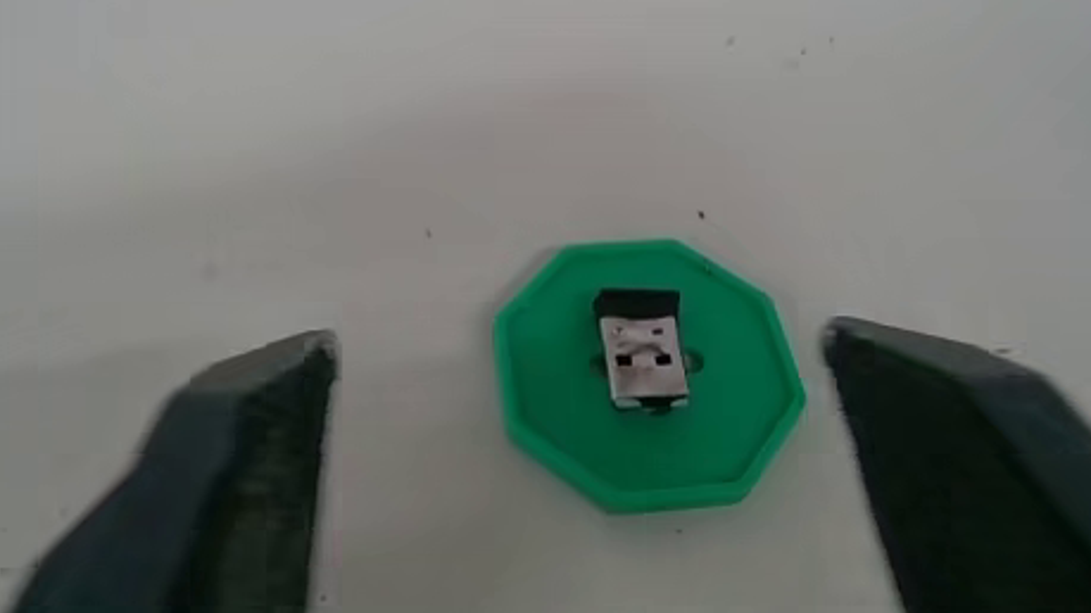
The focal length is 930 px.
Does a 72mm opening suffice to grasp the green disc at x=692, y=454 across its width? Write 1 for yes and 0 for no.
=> 1
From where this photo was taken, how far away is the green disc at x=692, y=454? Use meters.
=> It's 0.142m away.
